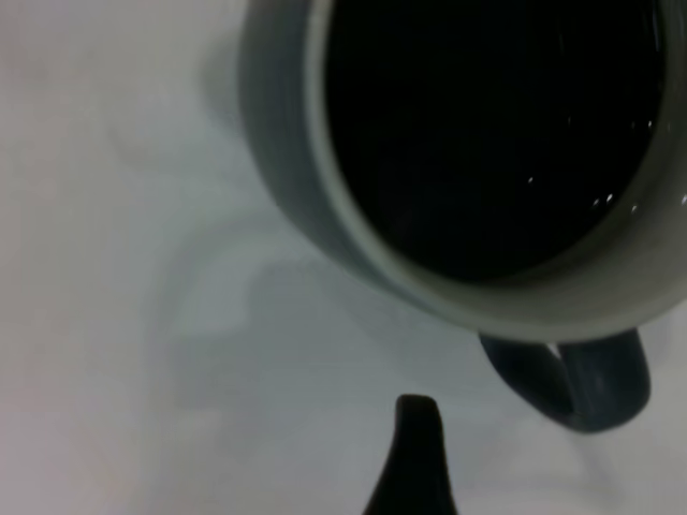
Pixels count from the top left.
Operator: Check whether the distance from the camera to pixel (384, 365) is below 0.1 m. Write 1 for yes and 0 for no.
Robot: 0
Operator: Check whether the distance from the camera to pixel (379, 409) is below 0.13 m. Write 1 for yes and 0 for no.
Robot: 0
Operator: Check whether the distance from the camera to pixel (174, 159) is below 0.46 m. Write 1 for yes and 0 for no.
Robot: 1
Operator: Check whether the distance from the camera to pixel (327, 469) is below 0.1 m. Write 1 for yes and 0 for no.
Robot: 0
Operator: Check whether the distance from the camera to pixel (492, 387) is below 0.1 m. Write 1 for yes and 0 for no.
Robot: 0
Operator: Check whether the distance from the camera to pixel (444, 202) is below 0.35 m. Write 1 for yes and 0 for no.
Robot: 1
